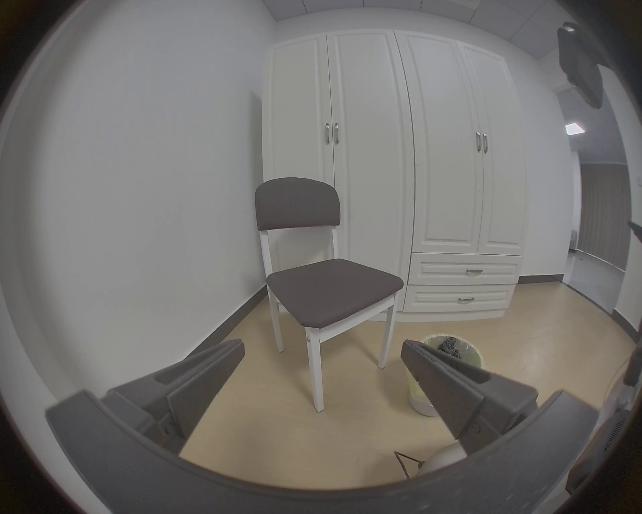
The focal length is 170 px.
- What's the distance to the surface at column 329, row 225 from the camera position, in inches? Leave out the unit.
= 30.8
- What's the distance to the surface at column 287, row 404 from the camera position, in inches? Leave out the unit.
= 20.7
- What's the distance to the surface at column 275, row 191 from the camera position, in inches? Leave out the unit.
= 24.5
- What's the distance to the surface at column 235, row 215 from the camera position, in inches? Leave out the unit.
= 39.0
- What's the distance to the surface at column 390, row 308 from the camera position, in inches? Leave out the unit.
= 23.1
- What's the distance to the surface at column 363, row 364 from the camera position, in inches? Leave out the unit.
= 27.8
